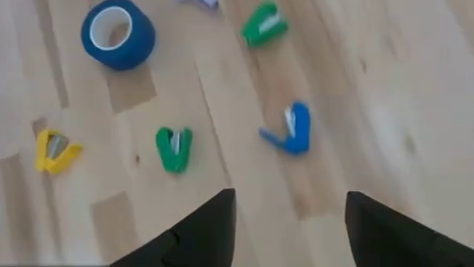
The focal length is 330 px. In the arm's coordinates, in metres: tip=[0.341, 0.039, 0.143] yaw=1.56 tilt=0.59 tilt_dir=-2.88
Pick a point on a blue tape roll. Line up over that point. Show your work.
Blue tape roll: pixel (116, 12)
Spot straight below the gripper: (308, 210)
Error right in the picture ≈ -0.171 m
Error up in the picture ≈ 0.177 m
Picture right, in the arm's axes = (cos(yaw), sin(yaw)) = (cos(1.56), sin(1.56)) = (0.011, 1.000)
Picture up, in the arm's axes = (-sin(yaw), cos(yaw)) = (-1.000, 0.011)
Move = error right × picture right + error up × picture up = -0.171 × (0.011, 1.000) + 0.177 × (-1.000, 0.011) = (-0.179, -0.169) m
New position = tip + move = (0.341, 0.039) + (-0.179, -0.169) = (0.162, -0.130) m
Length of the move = √((-0.179)² + (-0.169)²) = 0.246 m
Lined up before moving (within 0.02 m)? 0.246 ≥ 0.02, so no
